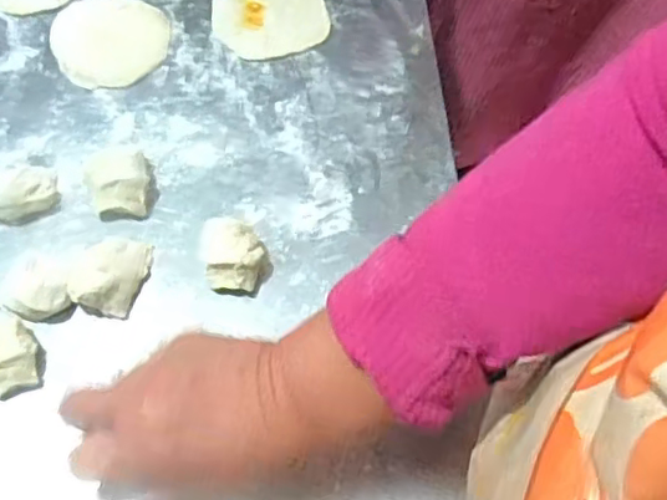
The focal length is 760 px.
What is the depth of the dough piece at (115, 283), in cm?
55.4
